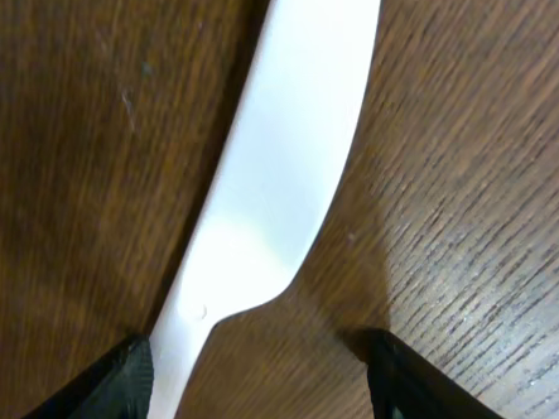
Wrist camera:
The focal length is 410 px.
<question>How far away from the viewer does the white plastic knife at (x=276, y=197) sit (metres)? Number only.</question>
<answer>0.079</answer>
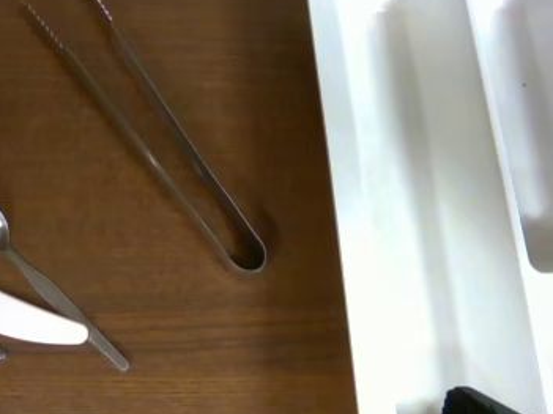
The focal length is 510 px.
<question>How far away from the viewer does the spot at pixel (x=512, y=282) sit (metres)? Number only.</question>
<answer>0.279</answer>
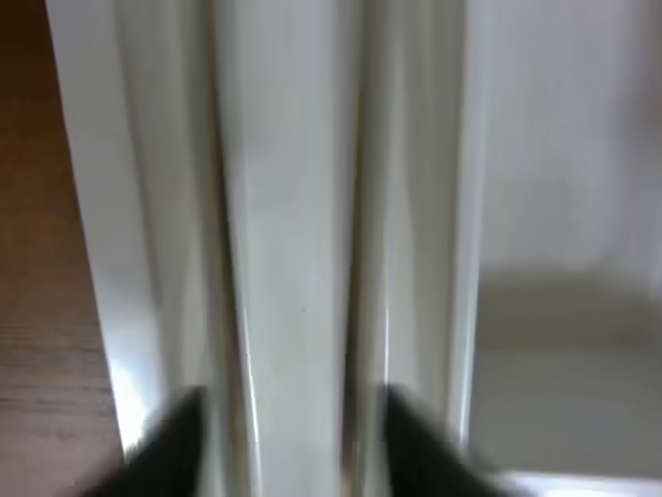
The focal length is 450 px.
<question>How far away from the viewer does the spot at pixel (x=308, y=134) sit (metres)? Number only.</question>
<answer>0.142</answer>
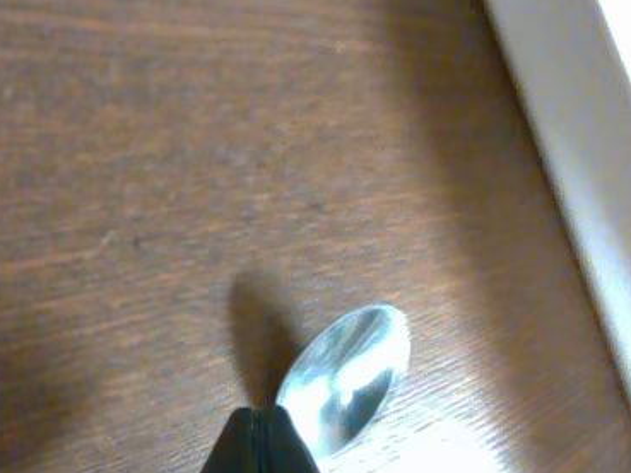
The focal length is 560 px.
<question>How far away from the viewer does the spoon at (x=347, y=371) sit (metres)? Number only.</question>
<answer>0.139</answer>
